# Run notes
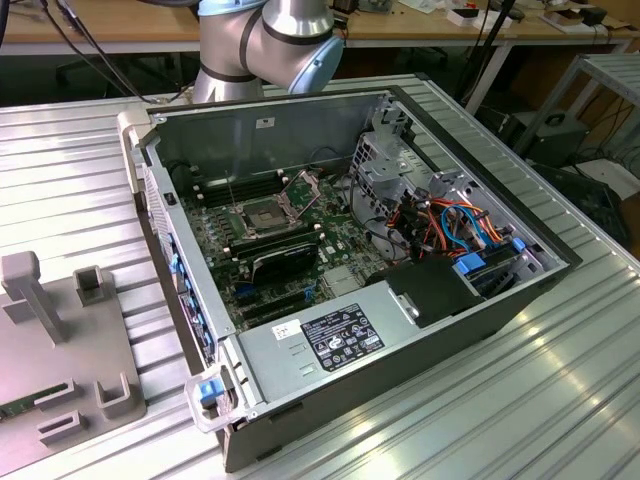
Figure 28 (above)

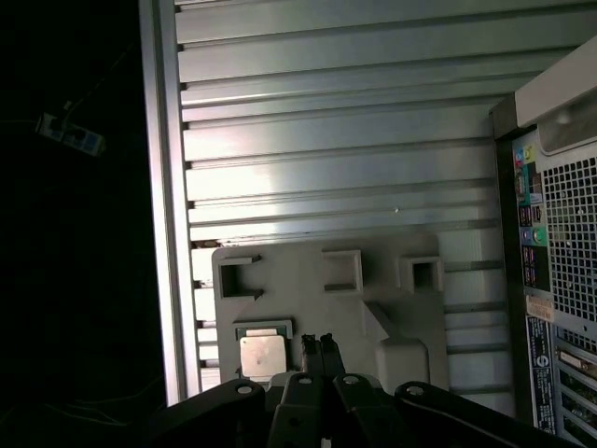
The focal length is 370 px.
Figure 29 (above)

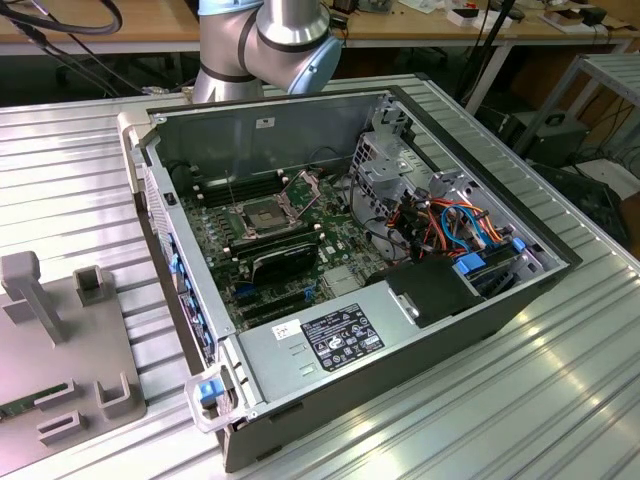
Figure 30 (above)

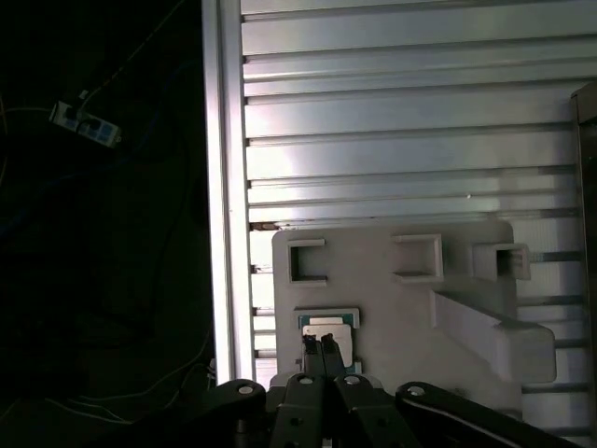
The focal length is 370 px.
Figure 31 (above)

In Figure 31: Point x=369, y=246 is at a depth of 335 millimetres.
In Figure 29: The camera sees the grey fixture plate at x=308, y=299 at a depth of 355 millimetres.
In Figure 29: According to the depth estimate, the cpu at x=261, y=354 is 344 millimetres from the camera.
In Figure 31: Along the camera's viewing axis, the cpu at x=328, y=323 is 323 millimetres out.
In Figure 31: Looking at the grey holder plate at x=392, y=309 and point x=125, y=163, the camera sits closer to the grey holder plate at x=392, y=309.
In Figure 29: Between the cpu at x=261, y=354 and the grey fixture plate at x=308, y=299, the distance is 67 millimetres.
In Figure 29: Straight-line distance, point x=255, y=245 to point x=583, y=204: 264 millimetres.
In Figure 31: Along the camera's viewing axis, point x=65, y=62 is 1216 millimetres out.
